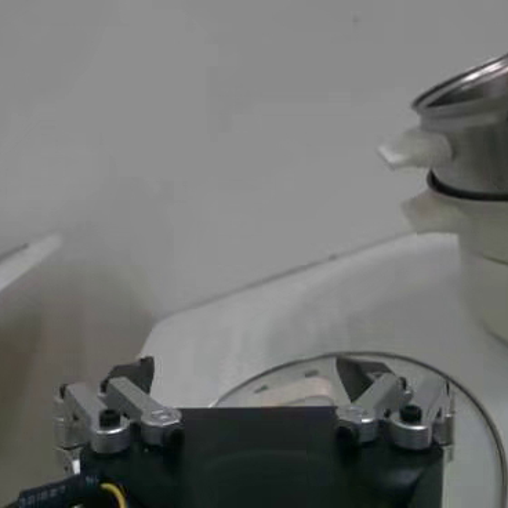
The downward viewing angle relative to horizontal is 17 degrees.
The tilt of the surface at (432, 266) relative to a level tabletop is 0 degrees.
